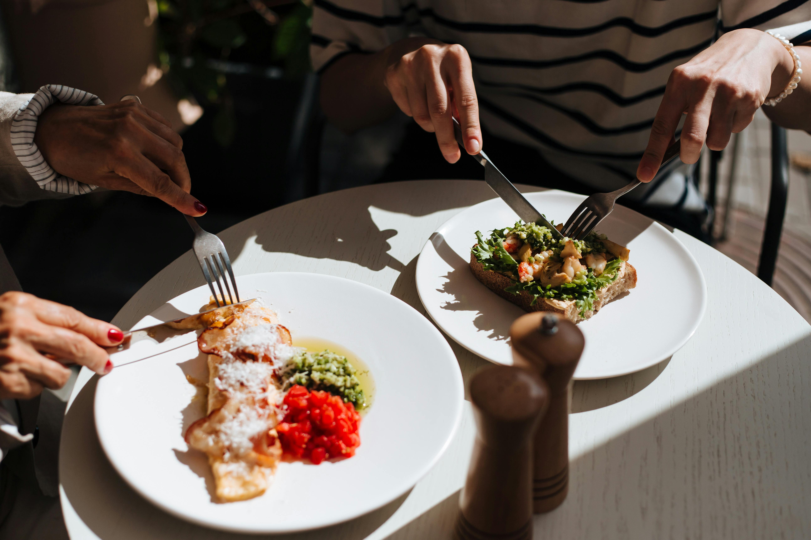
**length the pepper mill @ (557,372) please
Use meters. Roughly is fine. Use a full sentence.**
The actual length of the pepper mill @ (557,372) is close to 0.12 meters.

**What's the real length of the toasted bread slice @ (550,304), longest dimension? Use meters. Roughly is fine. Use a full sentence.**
The estimated length of the toasted bread slice @ (550,304) is 0.15 meters.

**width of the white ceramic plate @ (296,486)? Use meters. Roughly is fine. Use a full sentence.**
The width of the white ceramic plate @ (296,486) is 0.27 meters.

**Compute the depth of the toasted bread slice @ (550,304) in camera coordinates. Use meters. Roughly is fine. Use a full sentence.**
The picture puts the toasted bread slice @ (550,304) at a depth of 0.66 meters.

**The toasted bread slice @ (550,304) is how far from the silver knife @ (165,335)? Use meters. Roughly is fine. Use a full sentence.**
In the real scene, the silver knife @ (165,335) and the toasted bread slice @ (550,304) are separated by 0.34 meters, point to point.

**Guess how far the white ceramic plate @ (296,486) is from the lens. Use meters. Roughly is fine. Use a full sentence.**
Along the camera's viewing axis, the white ceramic plate @ (296,486) is 0.50 meters out.

